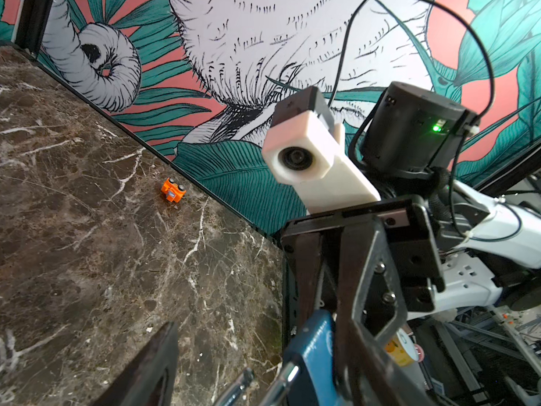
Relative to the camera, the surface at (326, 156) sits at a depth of 13.4 cm.
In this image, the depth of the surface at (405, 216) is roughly 16.1 cm.
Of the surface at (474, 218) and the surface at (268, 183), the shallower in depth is the surface at (474, 218).
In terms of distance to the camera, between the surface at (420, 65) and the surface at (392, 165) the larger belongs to the surface at (420, 65).
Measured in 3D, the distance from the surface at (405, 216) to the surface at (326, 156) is 6.9 cm.
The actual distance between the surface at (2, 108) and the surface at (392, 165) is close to 54.7 cm.
